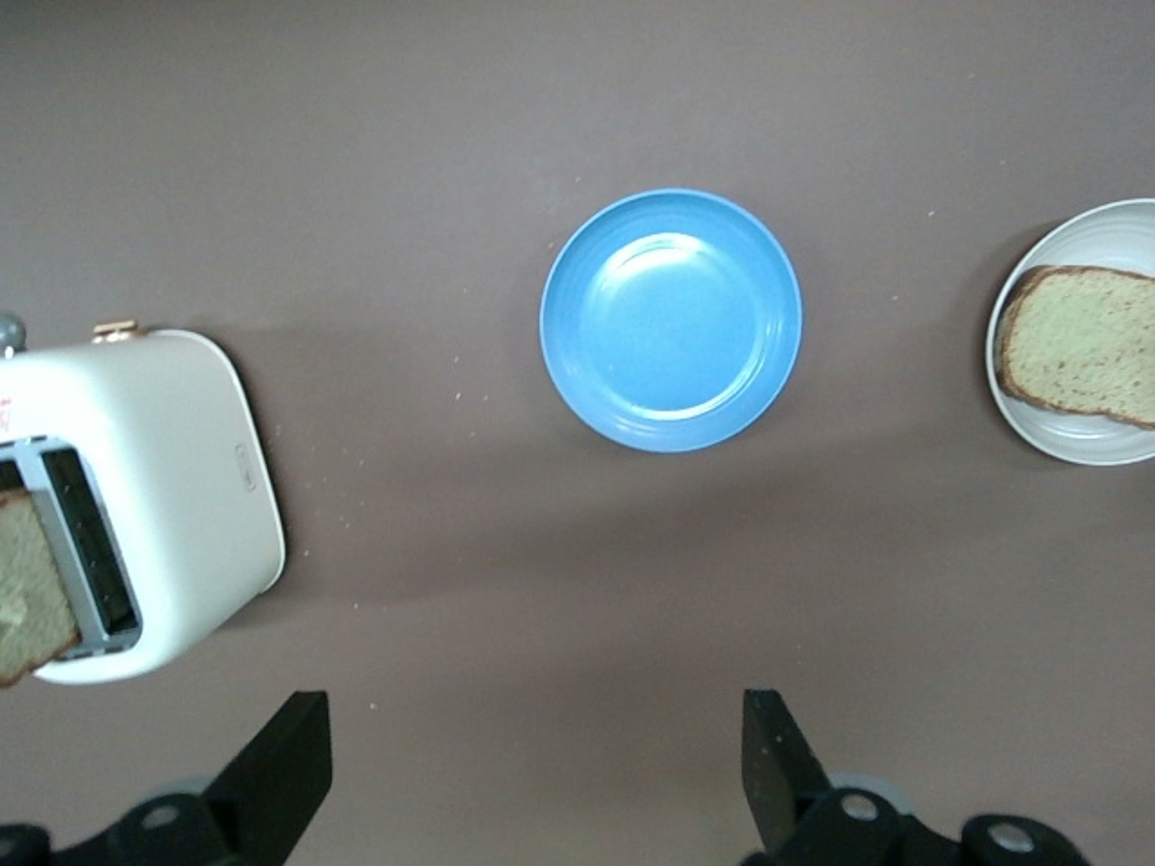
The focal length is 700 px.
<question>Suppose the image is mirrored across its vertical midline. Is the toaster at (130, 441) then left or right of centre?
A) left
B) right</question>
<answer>B</answer>
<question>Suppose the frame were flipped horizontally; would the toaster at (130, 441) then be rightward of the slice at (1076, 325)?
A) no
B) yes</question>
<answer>B</answer>
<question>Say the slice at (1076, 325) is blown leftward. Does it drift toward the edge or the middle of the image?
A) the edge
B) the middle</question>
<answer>B</answer>
